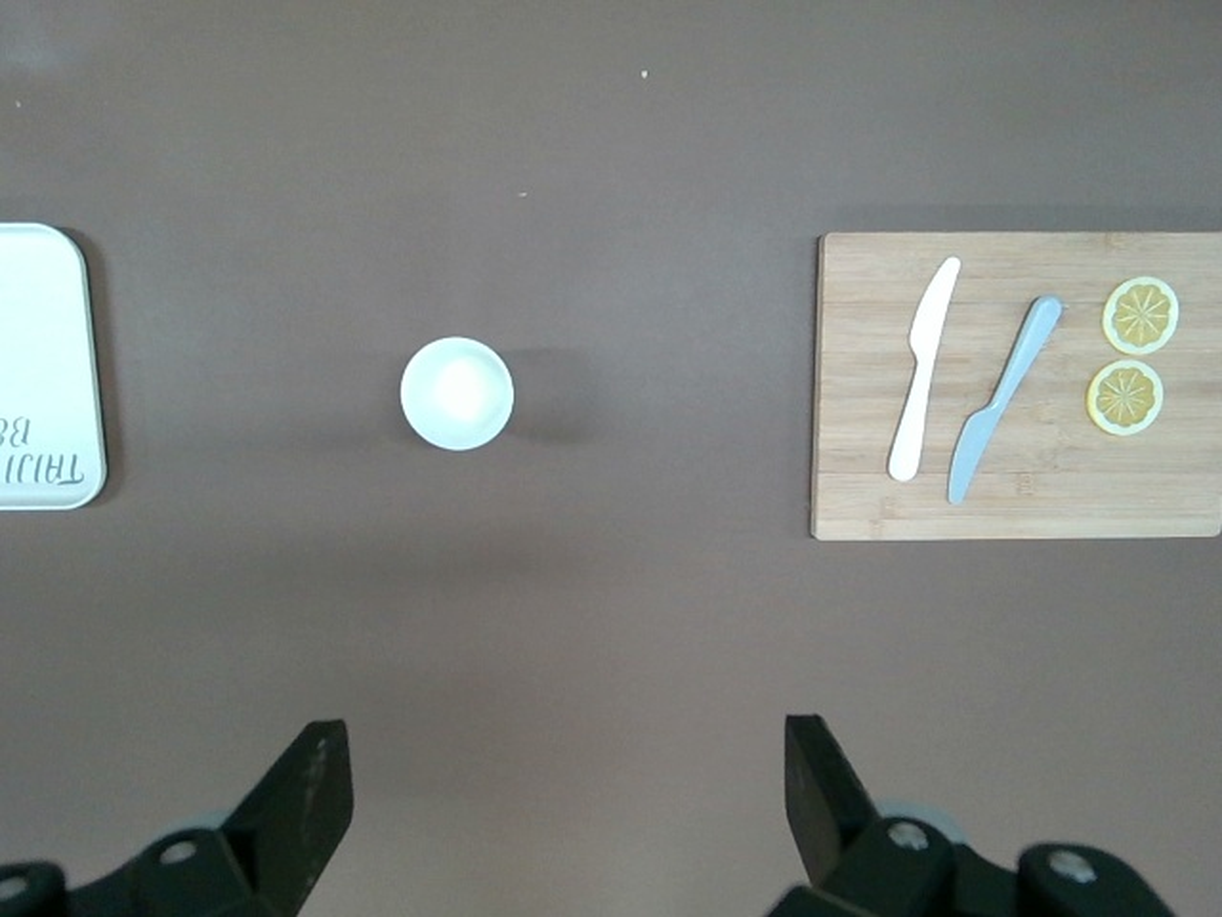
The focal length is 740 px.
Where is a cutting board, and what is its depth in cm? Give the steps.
Location: (1054, 478)
Edge pixels: (1016, 234), (1016, 537)
Apparent size = 537 - 234 = 303 px
Physical size ≈ 23.5 cm
Depth = focal length * physical size / apparent size = 740 * 23.5 / 303 = 57.4 cm
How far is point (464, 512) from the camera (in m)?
0.592
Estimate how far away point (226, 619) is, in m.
0.603
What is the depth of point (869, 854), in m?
0.101
